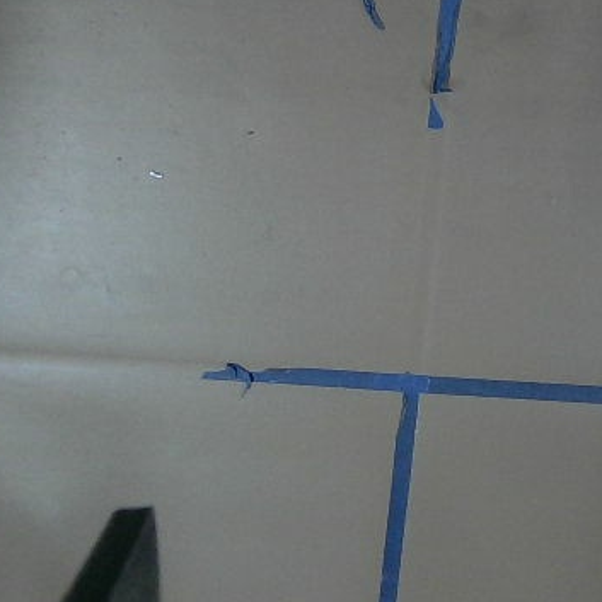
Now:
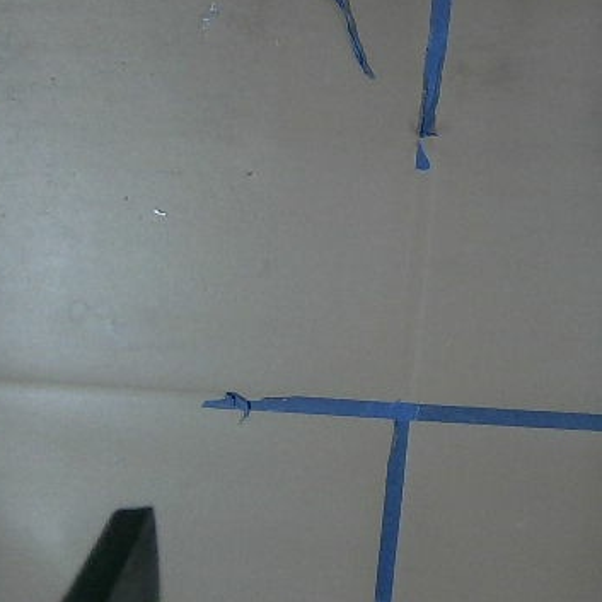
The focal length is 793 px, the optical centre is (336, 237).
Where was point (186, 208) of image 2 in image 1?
[184, 170]
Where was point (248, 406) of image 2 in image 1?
[250, 378]
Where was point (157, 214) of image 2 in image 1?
[153, 175]
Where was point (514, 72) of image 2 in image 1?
[534, 23]
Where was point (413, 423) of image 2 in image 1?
[423, 396]
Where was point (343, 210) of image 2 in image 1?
[350, 172]
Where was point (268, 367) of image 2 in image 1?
[271, 337]
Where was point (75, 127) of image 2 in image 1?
[65, 82]
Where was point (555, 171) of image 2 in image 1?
[577, 130]
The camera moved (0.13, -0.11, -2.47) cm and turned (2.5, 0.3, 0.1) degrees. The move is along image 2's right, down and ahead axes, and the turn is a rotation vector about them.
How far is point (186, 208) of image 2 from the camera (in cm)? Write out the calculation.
In image 1: (184, 170)
Lens distortion: small
With the camera's turn undone = (184, 170) rotated by (-2.5, -0.3, -0.1) degrees = (180, 205)
Shift in x = 180 − 186 = -6 px, too small to triangulate
Estimated depth ≈ 43.1 cm
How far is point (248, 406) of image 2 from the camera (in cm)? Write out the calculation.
In image 1: (250, 378)
Lens distortion: small
With the camera's turn undone = (250, 378) rotated by (-2.5, -0.3, -0.1) degrees = (245, 414)
Shift in y = 414 − 406 = 8 px, too small to triangulate
Estimated depth ≈ 45.4 cm
